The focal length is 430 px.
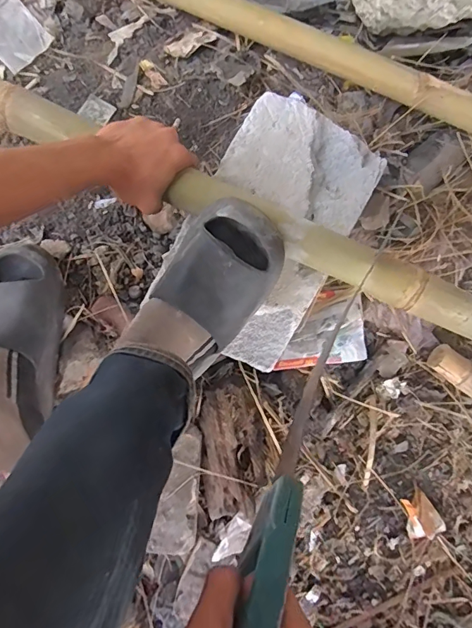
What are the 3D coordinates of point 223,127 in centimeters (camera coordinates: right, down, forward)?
(-2.1, -29.7, 66.4)

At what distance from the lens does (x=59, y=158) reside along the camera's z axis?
0.40 meters

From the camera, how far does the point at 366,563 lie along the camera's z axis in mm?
650

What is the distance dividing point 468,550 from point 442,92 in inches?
26.26

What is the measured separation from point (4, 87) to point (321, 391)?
1.845 feet

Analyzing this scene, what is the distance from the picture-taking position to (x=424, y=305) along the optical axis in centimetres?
51.3

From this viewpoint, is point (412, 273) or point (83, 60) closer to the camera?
point (412, 273)

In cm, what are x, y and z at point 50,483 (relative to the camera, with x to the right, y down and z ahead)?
(-9.9, 8.9, 24.3)

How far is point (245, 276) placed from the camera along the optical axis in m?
0.49

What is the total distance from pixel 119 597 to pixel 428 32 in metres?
0.84

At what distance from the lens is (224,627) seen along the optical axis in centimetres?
26.9

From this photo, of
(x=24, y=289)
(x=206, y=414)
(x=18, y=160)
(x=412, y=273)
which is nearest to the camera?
(x=18, y=160)

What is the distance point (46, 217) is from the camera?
652 millimetres

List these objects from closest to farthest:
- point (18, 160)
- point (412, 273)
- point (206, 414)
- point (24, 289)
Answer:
point (18, 160) < point (412, 273) < point (24, 289) < point (206, 414)

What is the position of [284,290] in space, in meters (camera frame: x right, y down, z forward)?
(0.063, -0.032, 0.557)

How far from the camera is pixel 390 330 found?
63.2cm

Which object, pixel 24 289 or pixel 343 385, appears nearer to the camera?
pixel 24 289

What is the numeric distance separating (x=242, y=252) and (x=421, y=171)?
1.146ft

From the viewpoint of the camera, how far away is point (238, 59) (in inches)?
26.19

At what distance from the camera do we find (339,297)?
633mm

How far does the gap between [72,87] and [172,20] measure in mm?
203

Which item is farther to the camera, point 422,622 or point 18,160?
point 422,622

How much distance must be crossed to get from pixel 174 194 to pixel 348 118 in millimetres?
322
